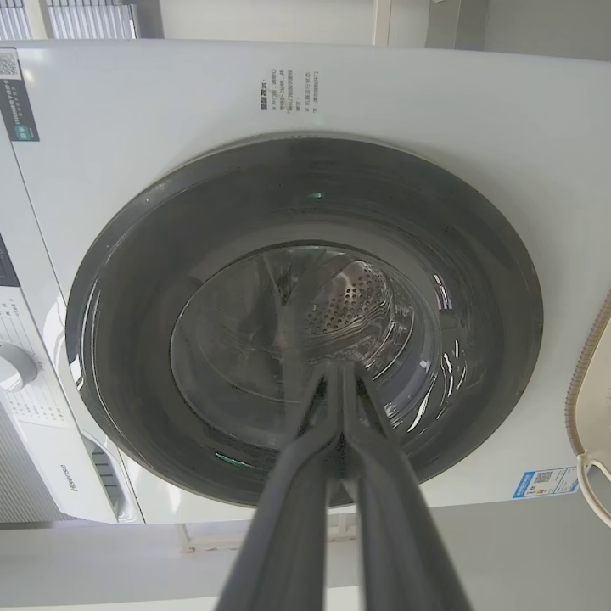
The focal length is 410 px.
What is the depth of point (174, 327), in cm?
43.3
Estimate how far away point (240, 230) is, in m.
0.367
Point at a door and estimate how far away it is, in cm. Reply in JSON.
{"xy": [126, 281], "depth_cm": 36.6}
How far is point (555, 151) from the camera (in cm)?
38.7
